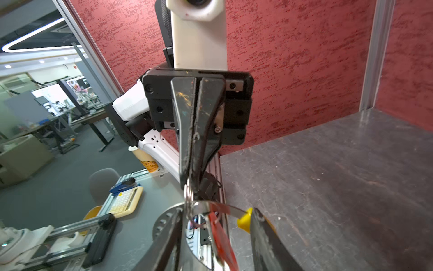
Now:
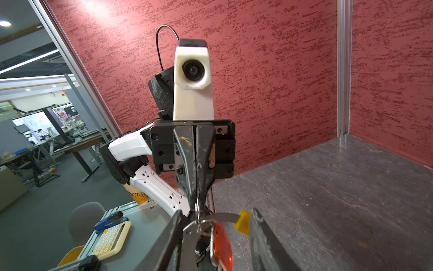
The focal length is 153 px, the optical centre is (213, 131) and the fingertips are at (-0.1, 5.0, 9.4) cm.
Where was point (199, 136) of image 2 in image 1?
[202, 93]
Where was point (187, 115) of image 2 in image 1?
[191, 62]
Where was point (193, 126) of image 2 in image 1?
[196, 79]
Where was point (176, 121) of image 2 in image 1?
[176, 69]
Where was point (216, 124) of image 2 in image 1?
[229, 78]
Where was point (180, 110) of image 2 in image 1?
[182, 54]
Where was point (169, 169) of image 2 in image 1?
[171, 127]
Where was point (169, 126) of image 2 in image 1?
[166, 76]
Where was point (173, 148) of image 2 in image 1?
[172, 106]
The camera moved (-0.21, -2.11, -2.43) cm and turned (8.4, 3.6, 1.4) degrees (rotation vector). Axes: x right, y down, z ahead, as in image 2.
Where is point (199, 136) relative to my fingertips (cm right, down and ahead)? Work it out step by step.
In image 1: (202, 93)
Lens distortion: small, but non-square pixels can throw off triangulation
Estimated depth ≈ 15.5 cm
Right of the camera = (x - centre x) * depth / focal length = (199 - 213) * 15.5 / 153 = -1.4 cm
Down from the camera = (y - centre y) * depth / focal length = (136 - 131) * 15.5 / 153 = 0.5 cm
From the fingertips = (right, down, depth) - fingertips = (-1.4, 0.5, 15.5) - (-0.1, 5.0, 9.4) = (-1.3, -4.5, 6.1) cm
Would closing now pinch that exact spot? no
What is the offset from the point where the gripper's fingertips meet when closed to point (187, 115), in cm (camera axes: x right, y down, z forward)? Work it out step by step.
In image 1: (191, 62)
Lens distortion: small, but non-square pixels can throw off triangulation
Estimated depth ≈ 18.8 cm
Right of the camera = (x - centre x) * depth / focal length = (187 - 213) * 18.8 / 153 = -3.2 cm
Down from the camera = (y - centre y) * depth / focal length = (115 - 131) * 18.8 / 153 = -2.0 cm
From the fingertips = (right, down, depth) - fingertips = (-3.2, -2.0, 18.8) - (-0.1, 5.0, 9.4) = (-3.1, -7.0, 9.4) cm
Would closing now pinch that exact spot? no
